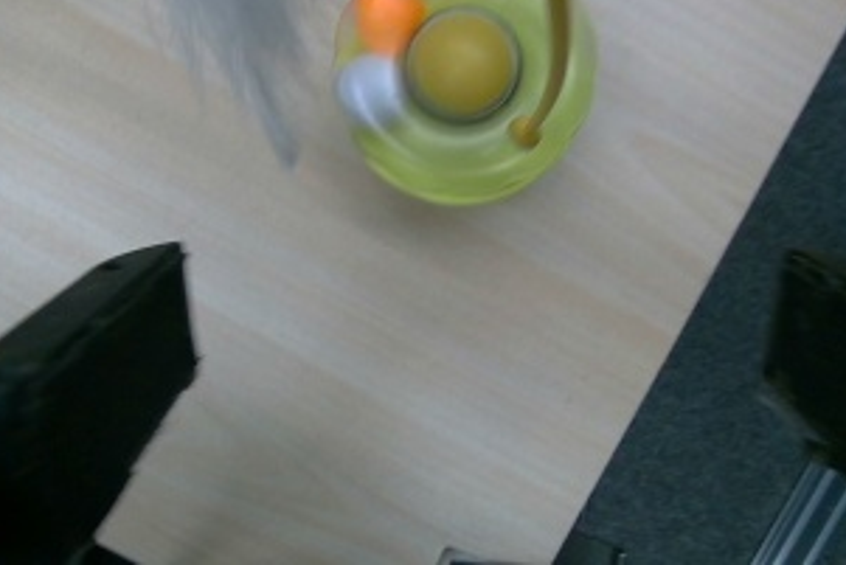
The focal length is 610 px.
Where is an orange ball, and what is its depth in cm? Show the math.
Pixel: (389, 7)
Opposite edges: (358, 18), (423, 18)
Size in the image = 423 − 358 = 65 px
Real size ≈ 2.1 cm
Depth = focal length × real size / size in the image = 610 × 2.1 / 65 = 19.7 cm
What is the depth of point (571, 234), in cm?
25.2
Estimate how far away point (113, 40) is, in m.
0.24
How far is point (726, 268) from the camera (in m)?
0.91
